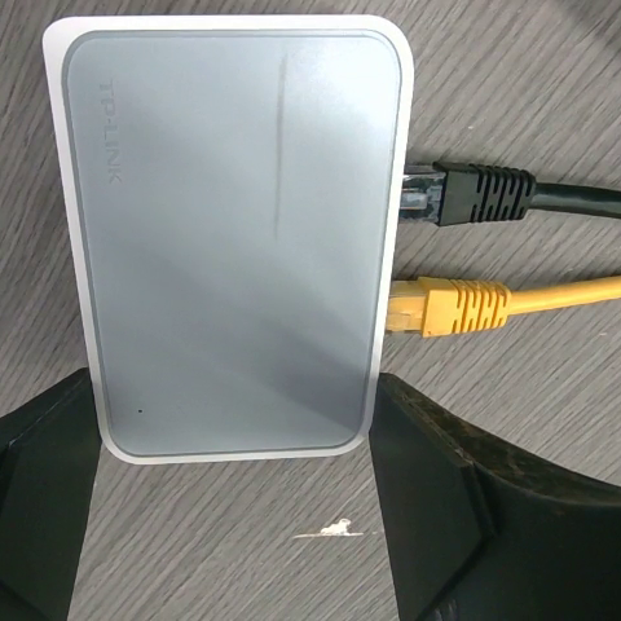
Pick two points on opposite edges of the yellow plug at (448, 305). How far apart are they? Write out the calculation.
True size ≈ 1.4 cm
Endpoints: (446, 334), (450, 280)
Size in the image = √((450 − 446)² + (334 − 280)²) = 54 px
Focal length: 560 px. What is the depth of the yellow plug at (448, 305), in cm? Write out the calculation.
Depth = focal length × true size / size in the image = 560 × 1.4 / 54 = 14.5 cm
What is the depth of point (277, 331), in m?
0.130
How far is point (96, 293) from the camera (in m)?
0.123
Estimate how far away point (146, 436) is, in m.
0.140
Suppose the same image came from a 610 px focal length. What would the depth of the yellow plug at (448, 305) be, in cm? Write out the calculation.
Depth = focal length × true size / size in the image = 610 × 1.4 / 54 = 15.8 cm
